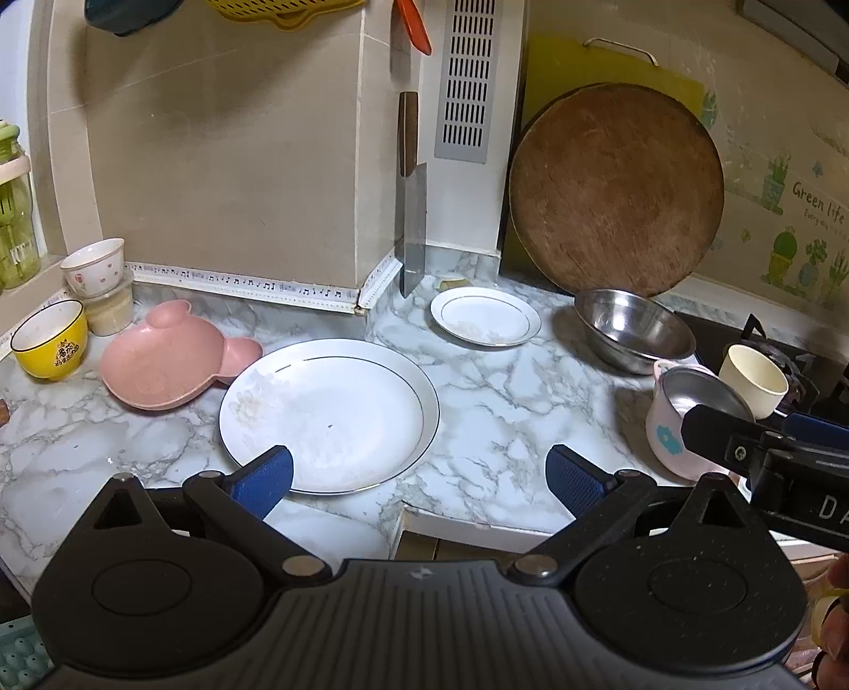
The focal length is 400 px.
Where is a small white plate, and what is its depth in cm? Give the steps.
Position in the image: (485, 317)
Edge pixels: (429, 310), (541, 323)
Apparent size = sqrt((541 - 429)^2 + (323 - 310)^2) = 113 px
True size ≈ 15.6 cm
Distance from the camera = focal length * true size / apparent size = 400 * 15.6 / 113 = 55.2 cm
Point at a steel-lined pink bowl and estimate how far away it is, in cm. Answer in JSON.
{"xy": [663, 428], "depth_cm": 32.6}
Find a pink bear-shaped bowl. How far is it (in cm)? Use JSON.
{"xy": [170, 361], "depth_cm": 42.4}
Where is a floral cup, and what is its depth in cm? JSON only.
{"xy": [94, 268], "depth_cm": 39.5}
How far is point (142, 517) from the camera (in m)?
0.065
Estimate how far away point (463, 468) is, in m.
0.343
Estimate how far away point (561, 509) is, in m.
0.308
